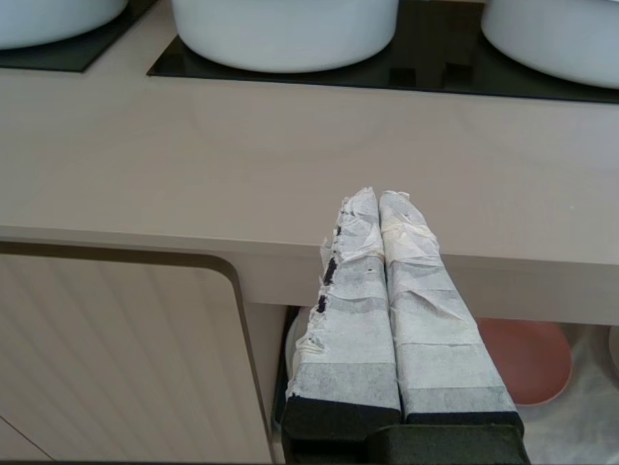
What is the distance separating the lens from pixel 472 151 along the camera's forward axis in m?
0.454

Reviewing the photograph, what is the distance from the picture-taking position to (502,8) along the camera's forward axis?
582 millimetres

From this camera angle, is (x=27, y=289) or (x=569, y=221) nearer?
(x=569, y=221)

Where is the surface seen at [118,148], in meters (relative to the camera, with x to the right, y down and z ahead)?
(-0.189, -0.084, 0.457)

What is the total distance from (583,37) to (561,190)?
23.6 centimetres

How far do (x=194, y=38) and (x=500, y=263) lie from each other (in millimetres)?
468

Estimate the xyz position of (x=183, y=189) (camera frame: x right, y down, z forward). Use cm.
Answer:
(-11.3, -3.9, 41.4)

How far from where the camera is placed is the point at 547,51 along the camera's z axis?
1.797 feet

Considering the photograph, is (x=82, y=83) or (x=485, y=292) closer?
(x=485, y=292)

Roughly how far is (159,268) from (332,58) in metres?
0.334

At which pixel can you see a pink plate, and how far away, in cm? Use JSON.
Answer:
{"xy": [528, 359], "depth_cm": 72.5}

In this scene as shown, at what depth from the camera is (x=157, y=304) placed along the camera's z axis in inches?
16.88

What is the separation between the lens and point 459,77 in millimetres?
568

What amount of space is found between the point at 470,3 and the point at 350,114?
0.459m

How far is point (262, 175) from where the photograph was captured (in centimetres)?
42.7

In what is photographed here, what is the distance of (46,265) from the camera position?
40.4 centimetres

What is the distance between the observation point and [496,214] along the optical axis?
38.9 cm

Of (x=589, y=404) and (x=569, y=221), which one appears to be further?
(x=589, y=404)
